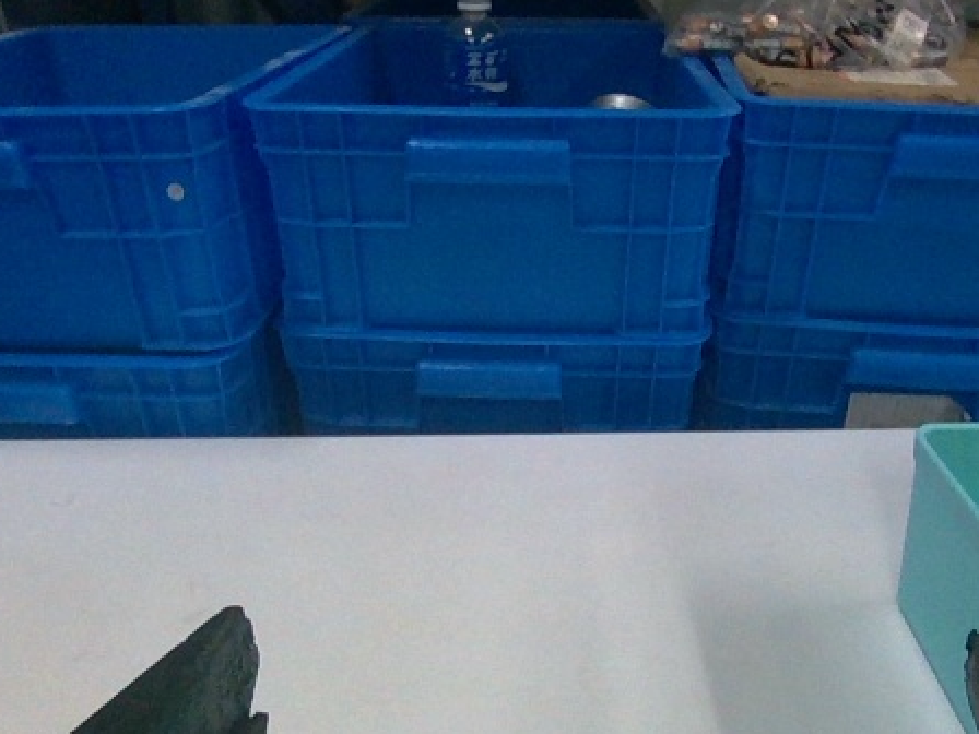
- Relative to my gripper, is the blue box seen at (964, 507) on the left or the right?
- right
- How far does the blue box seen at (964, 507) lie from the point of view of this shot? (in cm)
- 37.5 centimeters
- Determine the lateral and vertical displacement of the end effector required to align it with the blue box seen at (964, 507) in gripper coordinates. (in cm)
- right by 16.9 centimeters / down by 15.2 centimeters
